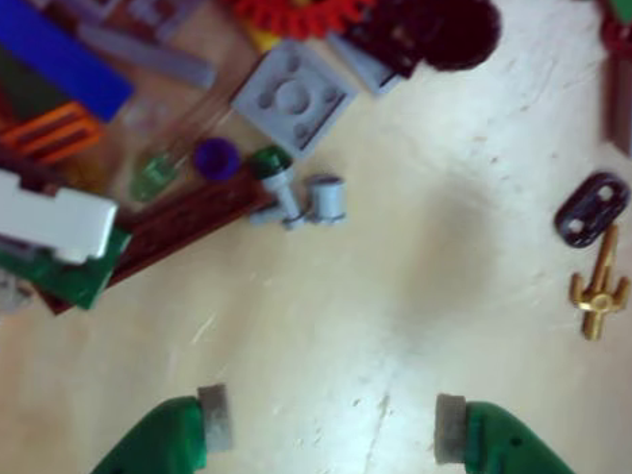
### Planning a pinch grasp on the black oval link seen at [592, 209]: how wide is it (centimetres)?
1.7 cm

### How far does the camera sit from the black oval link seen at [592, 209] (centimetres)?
15.5 cm

